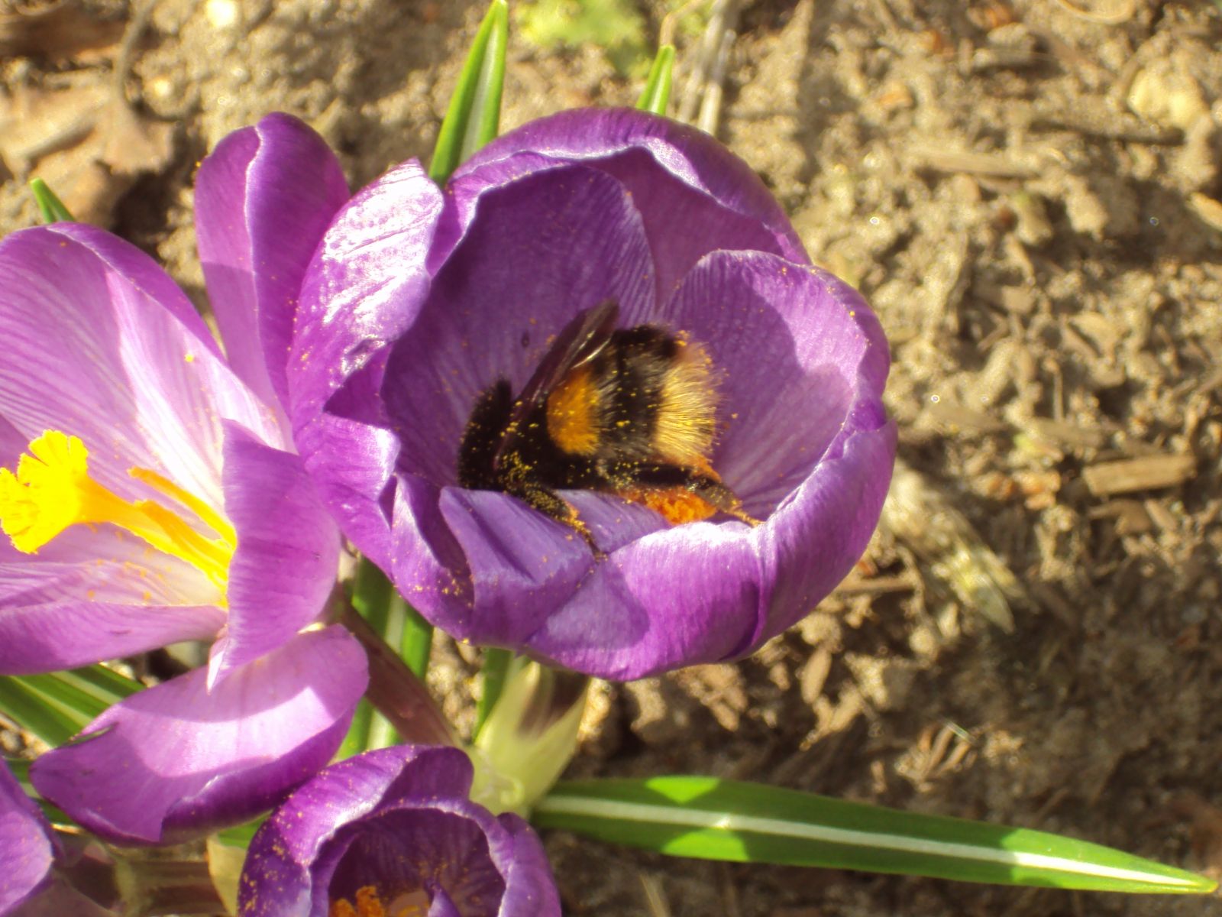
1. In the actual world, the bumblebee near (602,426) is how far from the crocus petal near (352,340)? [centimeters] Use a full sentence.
distance from the bumblebee near (602,426) to the crocus petal near (352,340) is roughly 2.6cm
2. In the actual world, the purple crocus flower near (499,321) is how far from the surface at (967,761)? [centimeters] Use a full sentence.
distance from the purple crocus flower near (499,321) to the surface at (967,761) is roughly 7.8cm
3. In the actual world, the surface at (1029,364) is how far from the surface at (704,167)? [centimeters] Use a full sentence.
distance from the surface at (1029,364) to the surface at (704,167) is roughly 7.7cm
